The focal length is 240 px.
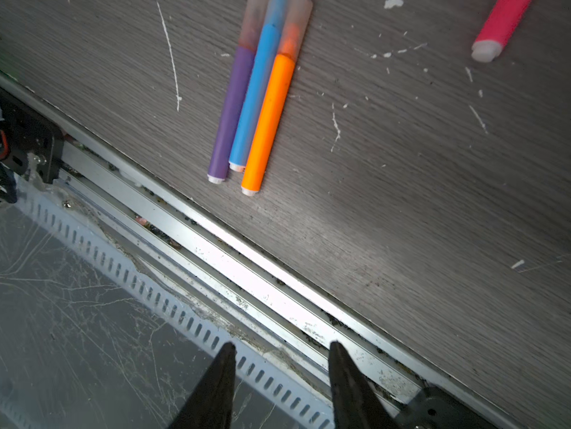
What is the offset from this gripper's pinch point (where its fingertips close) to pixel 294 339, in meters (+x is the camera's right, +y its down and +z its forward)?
(0.007, 0.058, 0.130)

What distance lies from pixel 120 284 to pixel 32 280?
15.2 cm

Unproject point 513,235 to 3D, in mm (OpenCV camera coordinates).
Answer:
(154, 13, 160)

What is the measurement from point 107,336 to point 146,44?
0.30m

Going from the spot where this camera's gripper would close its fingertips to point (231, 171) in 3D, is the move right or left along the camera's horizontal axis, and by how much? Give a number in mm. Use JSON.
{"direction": "left", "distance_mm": 49}

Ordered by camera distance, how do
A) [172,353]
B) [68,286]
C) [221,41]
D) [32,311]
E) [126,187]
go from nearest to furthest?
[221,41], [126,187], [172,353], [68,286], [32,311]

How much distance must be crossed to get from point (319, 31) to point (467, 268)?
0.623 feet

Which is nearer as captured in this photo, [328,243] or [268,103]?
[268,103]

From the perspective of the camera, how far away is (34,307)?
1.069 ft

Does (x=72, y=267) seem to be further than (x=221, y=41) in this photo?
Yes

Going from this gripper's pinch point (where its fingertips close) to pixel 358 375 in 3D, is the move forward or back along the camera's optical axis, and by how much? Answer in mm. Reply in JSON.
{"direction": "back", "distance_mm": 20}

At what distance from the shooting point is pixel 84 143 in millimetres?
249

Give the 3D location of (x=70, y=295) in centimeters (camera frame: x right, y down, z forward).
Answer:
(-26.7, 9.3, 29.9)

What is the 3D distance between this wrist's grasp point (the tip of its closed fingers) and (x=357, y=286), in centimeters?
12.0

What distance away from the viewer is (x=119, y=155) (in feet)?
0.79

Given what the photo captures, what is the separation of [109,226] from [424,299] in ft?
1.01

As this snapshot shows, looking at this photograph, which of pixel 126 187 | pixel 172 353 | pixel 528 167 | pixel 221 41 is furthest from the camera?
pixel 172 353

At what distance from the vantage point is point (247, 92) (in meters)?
0.18

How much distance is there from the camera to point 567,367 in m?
0.17

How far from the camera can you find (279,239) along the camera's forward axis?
0.21m

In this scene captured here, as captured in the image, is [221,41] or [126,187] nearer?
[221,41]

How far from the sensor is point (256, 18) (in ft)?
0.57

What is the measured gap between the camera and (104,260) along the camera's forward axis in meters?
0.27

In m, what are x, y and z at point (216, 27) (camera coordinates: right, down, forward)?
(-0.054, -0.137, 0.190)

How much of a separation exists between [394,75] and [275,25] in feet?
0.29

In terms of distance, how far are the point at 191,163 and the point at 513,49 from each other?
24.0cm

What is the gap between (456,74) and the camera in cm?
15.2
